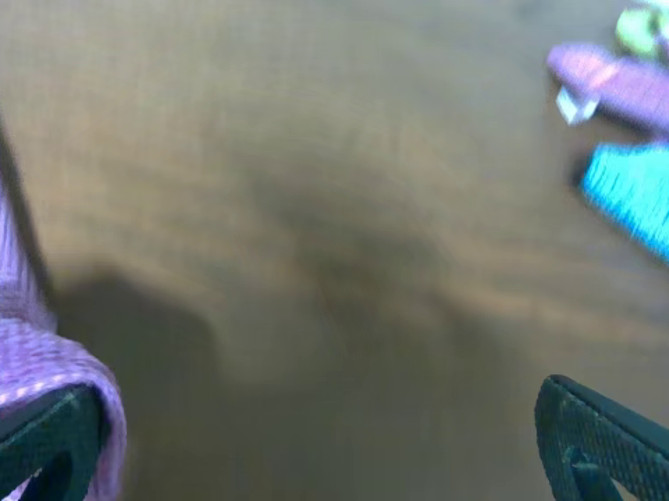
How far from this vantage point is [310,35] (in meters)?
0.259

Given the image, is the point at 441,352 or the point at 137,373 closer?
the point at 137,373

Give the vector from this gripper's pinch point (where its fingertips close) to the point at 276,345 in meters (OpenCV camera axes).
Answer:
(-0.017, 0.001, 0.074)

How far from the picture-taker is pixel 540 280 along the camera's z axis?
228mm

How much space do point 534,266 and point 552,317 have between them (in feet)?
0.089

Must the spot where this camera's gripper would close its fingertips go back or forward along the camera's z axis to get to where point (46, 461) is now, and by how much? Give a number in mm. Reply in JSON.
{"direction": "back", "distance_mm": 17}

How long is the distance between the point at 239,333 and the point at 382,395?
0.060 m

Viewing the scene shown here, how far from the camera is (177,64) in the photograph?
21.7cm

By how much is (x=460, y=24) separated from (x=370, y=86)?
11.2 cm

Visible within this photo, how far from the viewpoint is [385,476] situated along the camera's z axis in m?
0.160

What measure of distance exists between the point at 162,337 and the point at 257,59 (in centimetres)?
15.5

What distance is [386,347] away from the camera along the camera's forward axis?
18.4 cm

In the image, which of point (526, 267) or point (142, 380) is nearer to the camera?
point (142, 380)

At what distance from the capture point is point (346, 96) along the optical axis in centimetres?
24.4

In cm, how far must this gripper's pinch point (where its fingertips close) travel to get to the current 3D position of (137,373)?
8.2

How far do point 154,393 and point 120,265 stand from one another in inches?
1.93

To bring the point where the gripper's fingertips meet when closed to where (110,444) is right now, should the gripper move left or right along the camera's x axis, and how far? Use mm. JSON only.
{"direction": "left", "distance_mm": 44}

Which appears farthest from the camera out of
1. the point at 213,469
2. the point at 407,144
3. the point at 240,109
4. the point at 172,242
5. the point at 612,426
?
the point at 407,144

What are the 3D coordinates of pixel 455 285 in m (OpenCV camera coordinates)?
(0.055, 0.016, 0.209)

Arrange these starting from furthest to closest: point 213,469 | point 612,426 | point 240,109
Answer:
point 240,109
point 213,469
point 612,426

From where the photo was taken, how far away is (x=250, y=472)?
147 millimetres

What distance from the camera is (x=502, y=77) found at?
30.1 centimetres

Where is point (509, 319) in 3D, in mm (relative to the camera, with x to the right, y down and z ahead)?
(79, 31, 210)

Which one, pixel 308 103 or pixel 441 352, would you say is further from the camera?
pixel 308 103

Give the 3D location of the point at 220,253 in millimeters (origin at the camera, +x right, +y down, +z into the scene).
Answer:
(-45, 1, 179)

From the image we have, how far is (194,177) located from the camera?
191mm

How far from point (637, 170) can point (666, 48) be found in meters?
0.135
